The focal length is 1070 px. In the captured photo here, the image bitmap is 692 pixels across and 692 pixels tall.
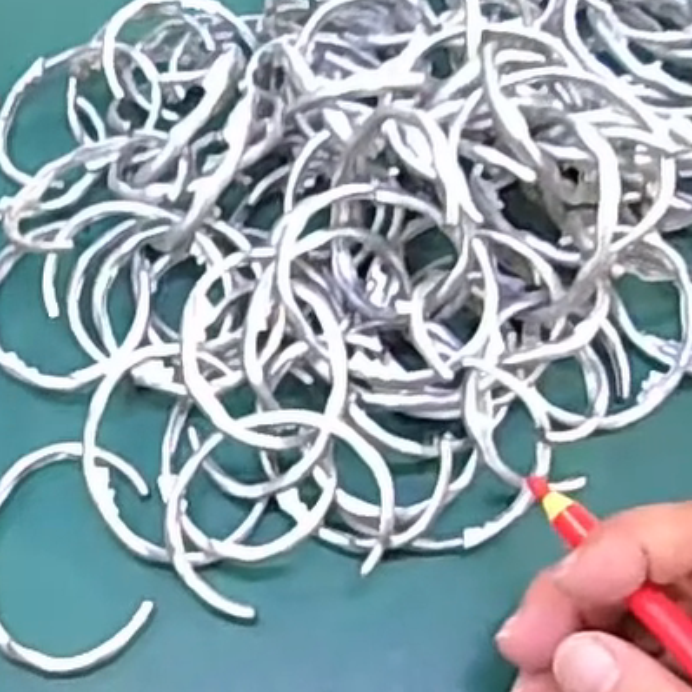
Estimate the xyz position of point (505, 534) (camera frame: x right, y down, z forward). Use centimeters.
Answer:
(4.7, 5.6, 33.8)

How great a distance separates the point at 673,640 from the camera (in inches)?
10.84

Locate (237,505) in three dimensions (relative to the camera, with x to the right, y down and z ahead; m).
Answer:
(-0.034, 0.049, 0.337)

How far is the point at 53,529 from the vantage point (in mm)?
328

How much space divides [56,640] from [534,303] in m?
0.177

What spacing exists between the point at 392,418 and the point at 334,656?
0.075 metres

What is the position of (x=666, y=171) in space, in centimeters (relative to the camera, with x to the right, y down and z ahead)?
(9.5, -5.3, 32.7)

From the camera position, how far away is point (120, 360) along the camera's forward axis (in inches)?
13.44

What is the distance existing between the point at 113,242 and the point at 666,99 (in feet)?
0.674

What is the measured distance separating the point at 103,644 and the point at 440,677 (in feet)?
0.320

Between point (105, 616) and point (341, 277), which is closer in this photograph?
point (105, 616)

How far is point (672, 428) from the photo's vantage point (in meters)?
0.360

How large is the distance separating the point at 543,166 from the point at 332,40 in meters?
0.111

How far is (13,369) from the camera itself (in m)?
0.345

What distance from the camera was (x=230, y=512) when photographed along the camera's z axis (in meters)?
0.336

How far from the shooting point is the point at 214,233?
361mm

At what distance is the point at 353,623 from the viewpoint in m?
0.327

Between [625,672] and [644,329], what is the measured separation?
138mm

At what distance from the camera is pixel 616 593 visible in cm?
27.3
